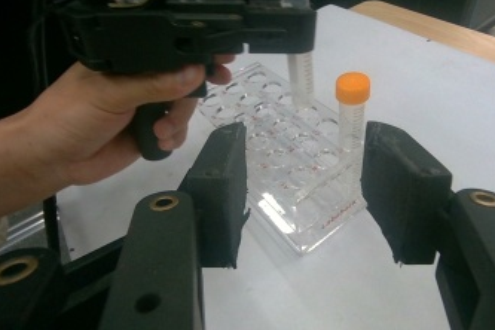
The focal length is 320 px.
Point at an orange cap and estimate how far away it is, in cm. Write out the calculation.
Position in the image: (353, 81)
Edge pixels: (336, 88), (369, 88)
Apparent size = 369 - 336 = 33 px
Actual size: about 1.9 cm
Distance = focal length * actual size / apparent size = 320 * 1.9 / 33 = 18.4 cm
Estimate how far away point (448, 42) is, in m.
0.480
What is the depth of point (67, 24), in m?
0.164
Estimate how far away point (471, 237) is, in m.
0.062
